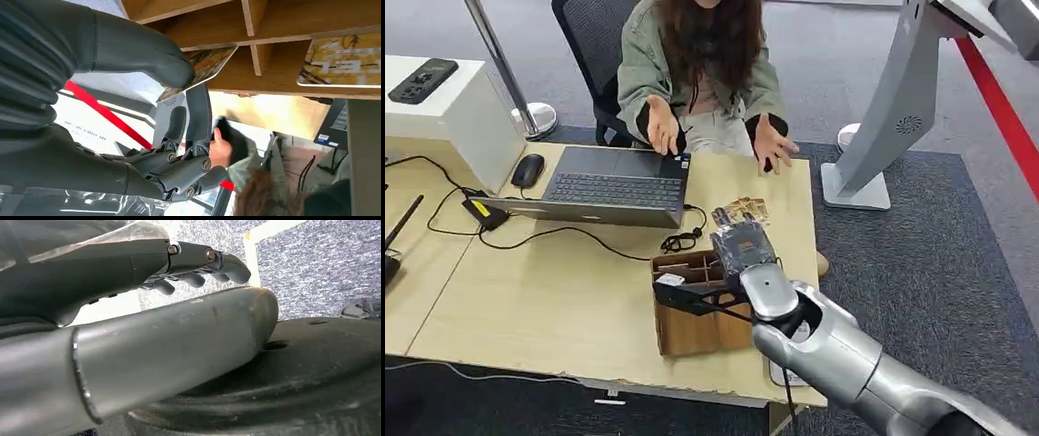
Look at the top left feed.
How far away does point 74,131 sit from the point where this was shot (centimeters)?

316.8 cm.

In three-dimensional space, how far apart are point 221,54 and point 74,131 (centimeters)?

362.5 cm.

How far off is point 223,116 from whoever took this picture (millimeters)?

560 mm.

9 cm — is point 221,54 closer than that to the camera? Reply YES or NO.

NO.

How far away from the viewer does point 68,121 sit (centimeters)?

319.1 cm.

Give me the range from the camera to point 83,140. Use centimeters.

313.8 cm.

